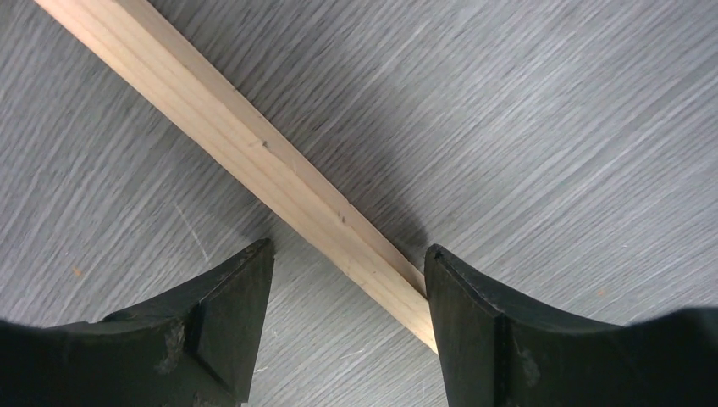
Query: side-to-side offset of the wood strip seen at (120, 27) from fingertips
Give it in cm. Just the number. Positive means right.
Result: -5.6
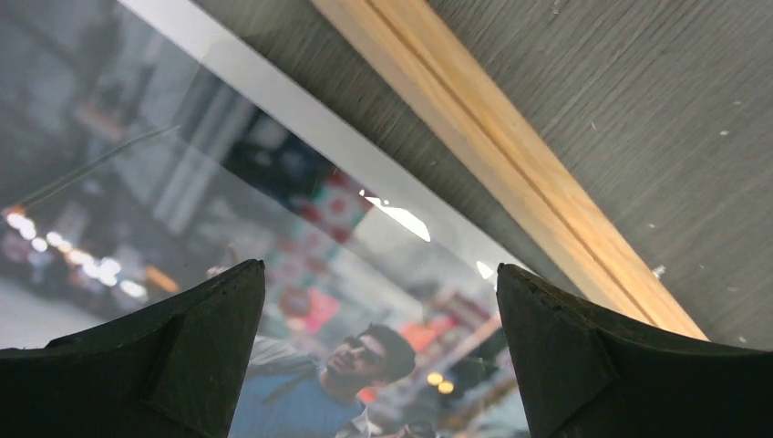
Query: side-to-side offset of the wood strip seen at (398, 34) from fingertips
Give it in cm. Just the number. Positive means right.
Result: 0.7
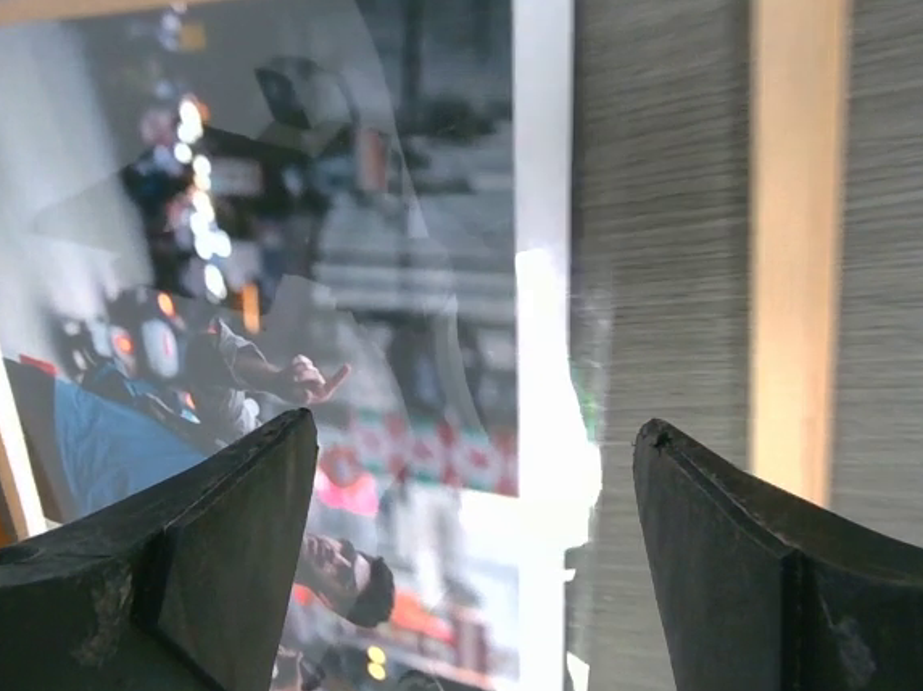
Query: side-to-side offset of the wood strip seen at (791, 264) from fingertips
Give it in cm. Just the number. Count right as positive.
Result: 8.5
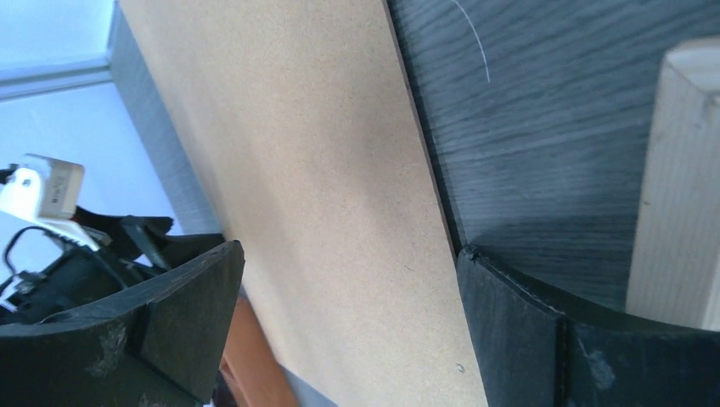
Query: side-to-side offset of the wood strip seen at (673, 287) from fingertips
Give it in cm. Just the number. Count right as positive.
Result: 7.3
